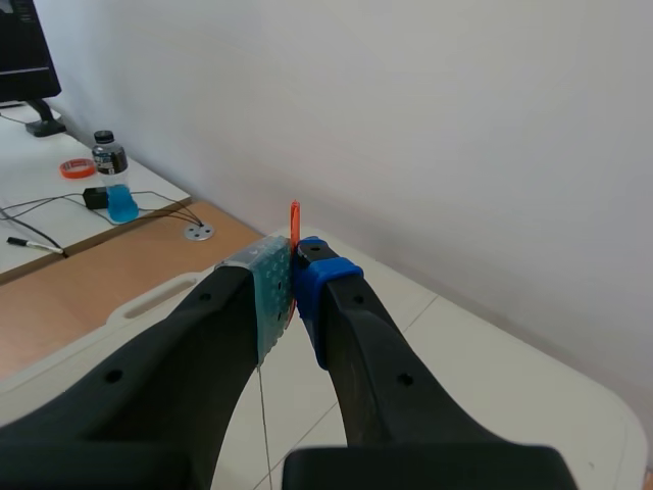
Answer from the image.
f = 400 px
how far away is the surface at column 2, row 152 from the camera in this shot
Answer:
1228 millimeters
Depth order question: does the surface at column 297, row 150 come after the surface at column 531, row 83 going away from the camera? Reply YES or NO.
Answer:
YES
Range to the surface at column 202, row 241?
Answer:
977 millimeters
What's the camera depth reading for the surface at column 173, row 65?
Answer:
943 millimeters
Using depth, how far is the surface at column 2, row 152 from the surface at column 202, row 241?
Answer:
805 millimeters
What's the camera depth reading for the surface at column 191, row 191?
Answer:
1152 millimeters
Find the distance between the surface at column 584, row 251 and the camera.
Answer:
544 millimeters
In the actual world, the surface at column 297, row 150 is how far from the surface at column 531, row 83?
Answer:
448 millimeters
